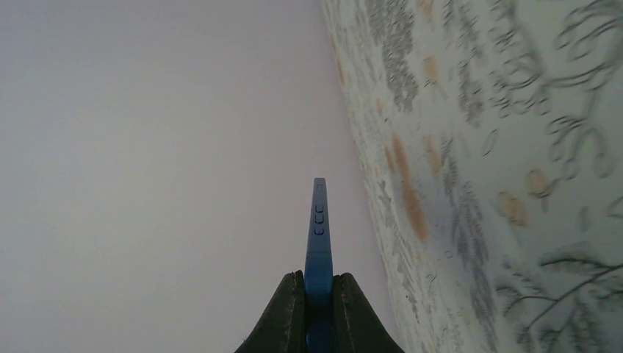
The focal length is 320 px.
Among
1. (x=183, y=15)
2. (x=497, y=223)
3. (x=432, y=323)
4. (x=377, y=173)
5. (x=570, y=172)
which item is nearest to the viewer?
(x=570, y=172)

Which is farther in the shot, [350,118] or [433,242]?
[350,118]

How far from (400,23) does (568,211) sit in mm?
122

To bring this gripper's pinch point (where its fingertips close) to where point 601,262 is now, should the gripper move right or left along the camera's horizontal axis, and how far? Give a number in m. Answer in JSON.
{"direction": "right", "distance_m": 0.065}

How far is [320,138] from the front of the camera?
0.494m

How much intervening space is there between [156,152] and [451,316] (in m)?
0.459

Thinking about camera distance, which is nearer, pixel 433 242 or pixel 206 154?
pixel 433 242

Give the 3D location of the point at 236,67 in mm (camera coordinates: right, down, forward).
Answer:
(-113, -161, 472)

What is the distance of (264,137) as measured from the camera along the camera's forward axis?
1.613 ft

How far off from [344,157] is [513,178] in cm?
40.3

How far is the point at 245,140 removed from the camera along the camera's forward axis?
493mm

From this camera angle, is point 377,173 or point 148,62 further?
point 148,62

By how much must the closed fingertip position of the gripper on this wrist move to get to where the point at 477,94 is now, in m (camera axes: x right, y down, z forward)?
(0.054, -0.062, 0.011)

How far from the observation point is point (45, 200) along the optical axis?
20.13 inches

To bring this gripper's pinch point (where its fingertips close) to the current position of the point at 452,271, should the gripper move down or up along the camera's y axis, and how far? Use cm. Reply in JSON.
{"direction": "down", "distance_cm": 2.0}

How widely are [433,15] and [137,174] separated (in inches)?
19.78

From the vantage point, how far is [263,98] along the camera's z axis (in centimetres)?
48.1

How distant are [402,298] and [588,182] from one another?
0.363 metres

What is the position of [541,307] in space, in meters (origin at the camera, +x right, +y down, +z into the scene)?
(0.074, 0.042, 0.101)

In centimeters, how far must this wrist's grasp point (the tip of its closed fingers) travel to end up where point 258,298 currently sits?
49.2

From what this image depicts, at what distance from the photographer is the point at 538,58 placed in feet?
0.248

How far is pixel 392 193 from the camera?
0.973 ft

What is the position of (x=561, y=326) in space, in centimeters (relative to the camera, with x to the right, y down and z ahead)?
(7.4, 4.4, 9.3)

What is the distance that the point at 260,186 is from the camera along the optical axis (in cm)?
50.6

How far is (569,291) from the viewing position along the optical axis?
0.086 meters

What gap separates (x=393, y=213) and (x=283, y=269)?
0.280 meters

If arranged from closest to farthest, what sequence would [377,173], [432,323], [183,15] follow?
[432,323], [377,173], [183,15]
